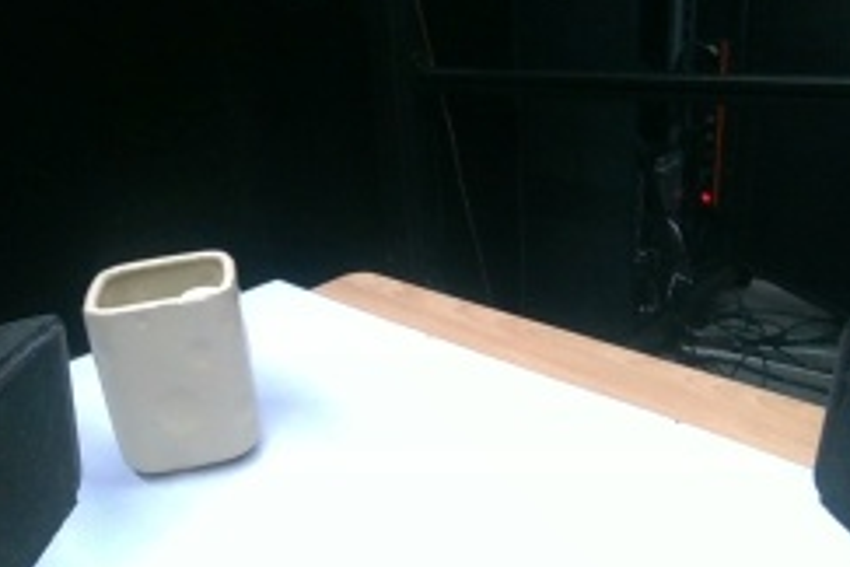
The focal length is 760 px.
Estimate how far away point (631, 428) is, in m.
0.448
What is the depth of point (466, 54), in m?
1.547
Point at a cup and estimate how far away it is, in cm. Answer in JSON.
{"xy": [169, 358], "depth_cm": 41.4}
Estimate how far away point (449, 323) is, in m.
0.655
